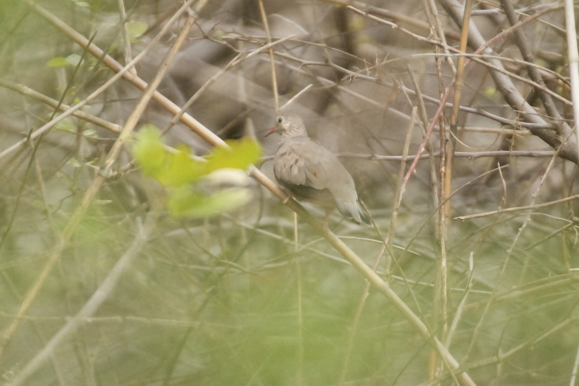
measured distance point (387, 188) to the bird perched on branch at (313, 171): 0.5 m
camera range to the bird perched on branch at (313, 171): 1.0 m
the green leaf at (205, 201) range from camera: 0.5 m
straight-line distance point (312, 159) to the green leaf at (205, 201): 0.5 m
closer to camera (point (328, 131) vs point (312, 159)): point (312, 159)
point (387, 188) depth value: 1.5 m
